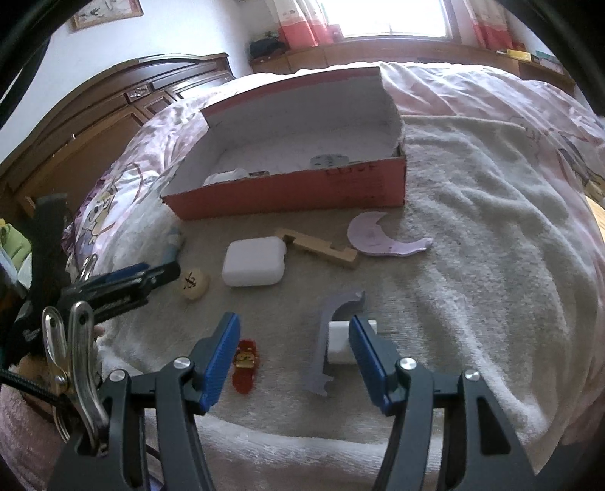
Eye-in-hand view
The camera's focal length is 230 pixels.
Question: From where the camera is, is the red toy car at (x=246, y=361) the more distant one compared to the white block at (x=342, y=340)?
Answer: Yes

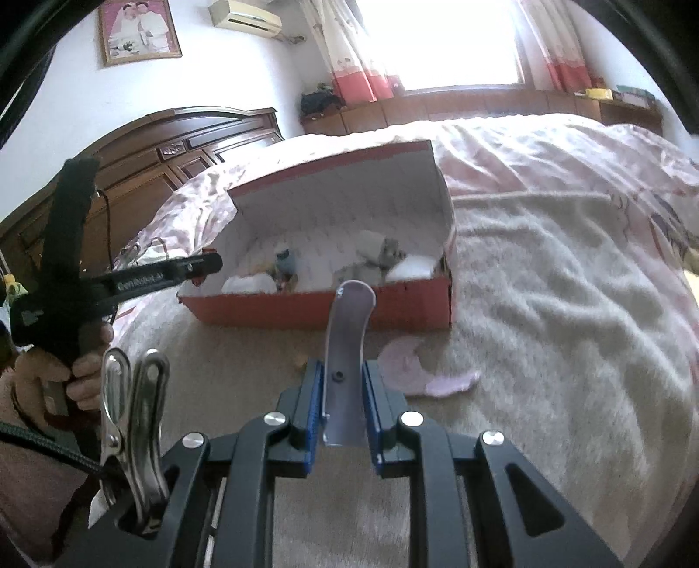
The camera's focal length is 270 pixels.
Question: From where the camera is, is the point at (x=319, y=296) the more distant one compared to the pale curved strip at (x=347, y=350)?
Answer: Yes

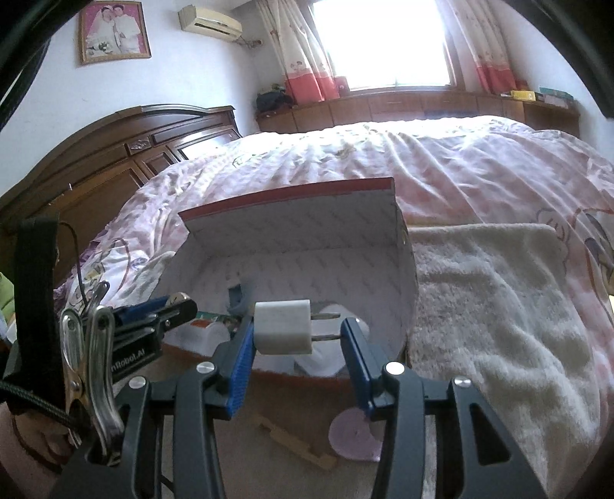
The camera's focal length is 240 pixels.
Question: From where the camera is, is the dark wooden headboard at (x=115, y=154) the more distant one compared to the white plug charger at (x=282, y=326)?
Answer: Yes

